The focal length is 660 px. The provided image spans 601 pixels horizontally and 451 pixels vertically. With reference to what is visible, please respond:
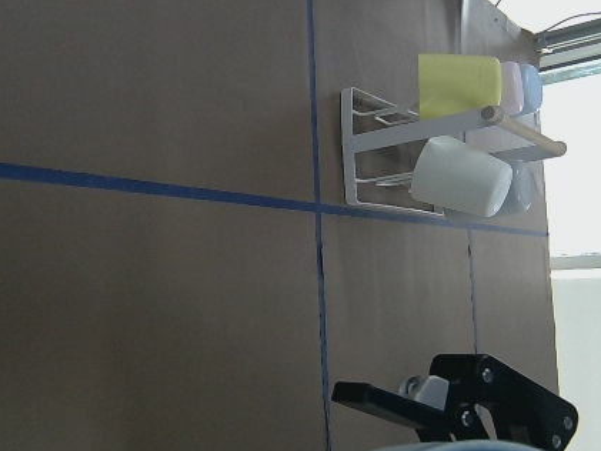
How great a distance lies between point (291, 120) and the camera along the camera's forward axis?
0.674 m

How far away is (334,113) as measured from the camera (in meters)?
0.741

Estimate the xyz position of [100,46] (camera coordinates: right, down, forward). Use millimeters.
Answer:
(-147, -132, 487)

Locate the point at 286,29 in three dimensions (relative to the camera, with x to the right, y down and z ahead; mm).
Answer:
(-15, -199, 679)

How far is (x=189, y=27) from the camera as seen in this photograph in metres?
0.565

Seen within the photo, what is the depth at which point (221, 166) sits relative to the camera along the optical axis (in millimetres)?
583

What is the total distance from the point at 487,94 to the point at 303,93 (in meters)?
0.189

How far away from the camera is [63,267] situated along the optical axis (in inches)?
17.50

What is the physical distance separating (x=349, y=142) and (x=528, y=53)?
2.457ft

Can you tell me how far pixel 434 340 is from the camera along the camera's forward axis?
895 mm

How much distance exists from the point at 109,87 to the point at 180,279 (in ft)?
0.518

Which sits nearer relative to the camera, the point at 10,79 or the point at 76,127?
the point at 10,79

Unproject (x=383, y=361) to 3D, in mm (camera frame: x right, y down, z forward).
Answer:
(97, 160, 779)

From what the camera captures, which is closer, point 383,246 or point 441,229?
point 383,246

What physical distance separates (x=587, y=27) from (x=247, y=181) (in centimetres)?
96.9

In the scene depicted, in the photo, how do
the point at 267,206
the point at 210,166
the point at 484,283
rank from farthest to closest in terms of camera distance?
1. the point at 484,283
2. the point at 267,206
3. the point at 210,166

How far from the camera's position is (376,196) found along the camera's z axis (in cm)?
79.7

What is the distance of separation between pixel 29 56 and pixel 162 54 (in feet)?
0.401

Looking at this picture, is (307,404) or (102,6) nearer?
(102,6)

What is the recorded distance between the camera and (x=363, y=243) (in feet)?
2.511

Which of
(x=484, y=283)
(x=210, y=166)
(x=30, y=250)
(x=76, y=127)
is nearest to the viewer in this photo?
(x=30, y=250)

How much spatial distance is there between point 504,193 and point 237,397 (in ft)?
1.104

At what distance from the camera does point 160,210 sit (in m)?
0.521
